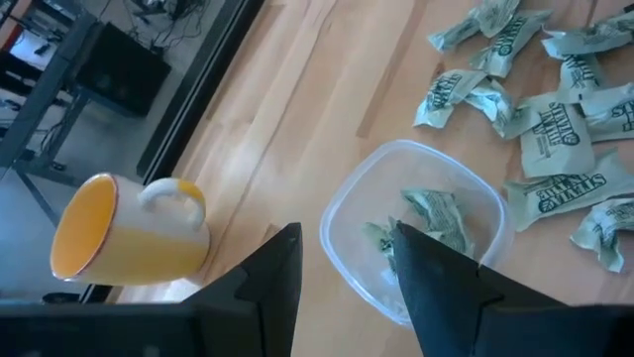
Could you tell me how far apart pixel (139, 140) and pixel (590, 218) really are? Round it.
2.64 m.
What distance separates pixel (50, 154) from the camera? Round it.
2.54 m.
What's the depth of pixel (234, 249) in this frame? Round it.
0.30 m.
